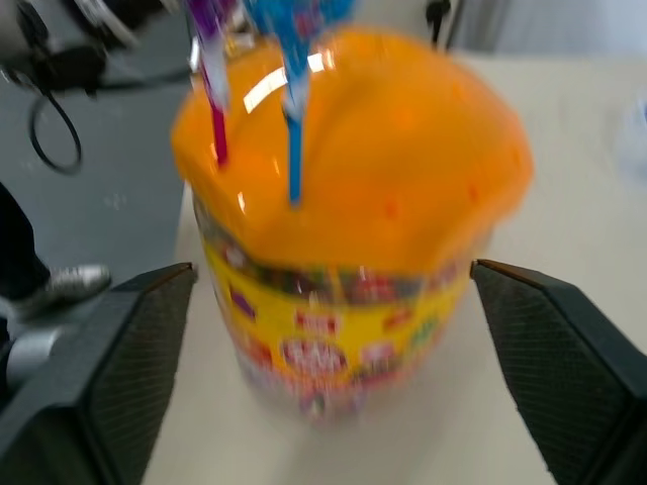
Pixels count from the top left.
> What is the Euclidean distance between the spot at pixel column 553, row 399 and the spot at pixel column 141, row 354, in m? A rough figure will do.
Best guess: 0.07 m.
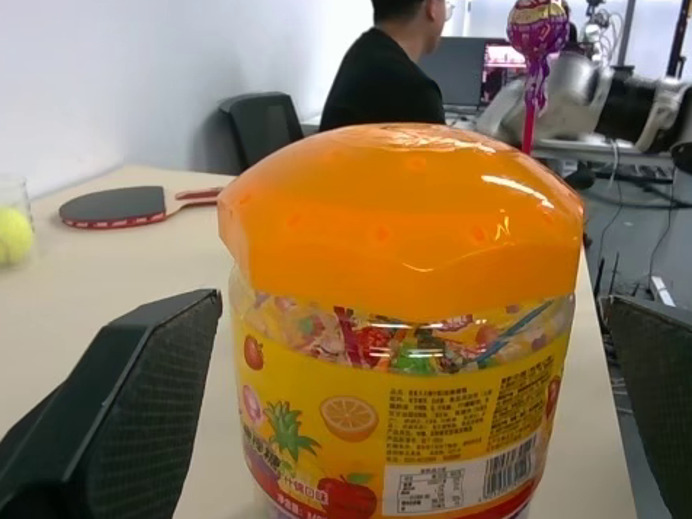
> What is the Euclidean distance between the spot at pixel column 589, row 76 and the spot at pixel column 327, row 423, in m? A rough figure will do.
Best guess: 0.40 m.
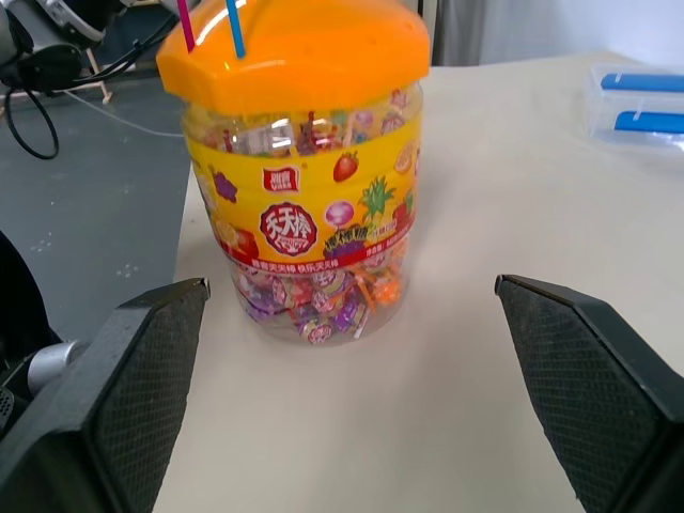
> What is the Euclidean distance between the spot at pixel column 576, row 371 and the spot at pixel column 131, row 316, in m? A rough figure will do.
Best guess: 0.08 m.
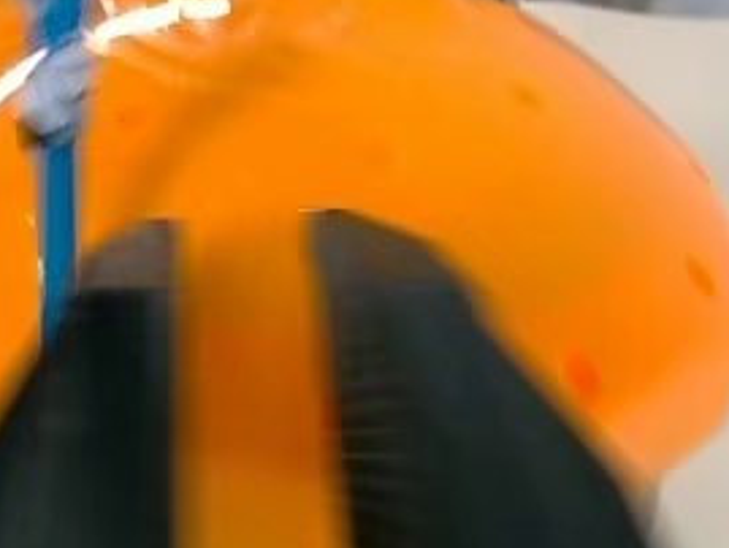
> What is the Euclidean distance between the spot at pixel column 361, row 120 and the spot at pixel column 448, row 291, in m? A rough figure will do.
Best guess: 0.07 m.
